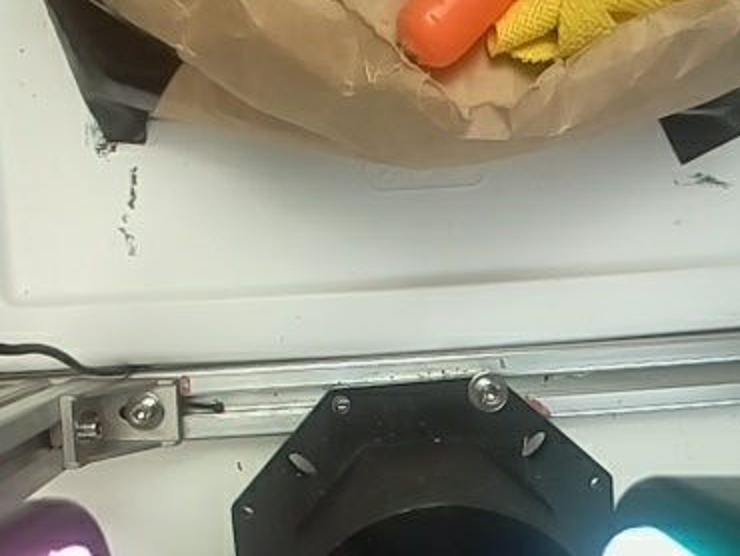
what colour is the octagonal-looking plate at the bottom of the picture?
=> it's black.
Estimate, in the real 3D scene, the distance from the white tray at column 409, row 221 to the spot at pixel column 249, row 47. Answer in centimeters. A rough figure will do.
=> roughly 13 cm
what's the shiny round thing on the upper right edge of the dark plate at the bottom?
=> that's a metal screw holding the plate to the rail.
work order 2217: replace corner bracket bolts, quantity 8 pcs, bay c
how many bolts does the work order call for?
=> 8 pcs
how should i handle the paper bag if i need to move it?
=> grip it gently and support it from underneath so the paper doesn't tear and nothing falls out.
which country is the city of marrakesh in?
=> marrakesh is in morocco.
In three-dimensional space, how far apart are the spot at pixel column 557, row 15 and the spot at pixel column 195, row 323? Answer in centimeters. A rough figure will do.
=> I'd say 19 cm.
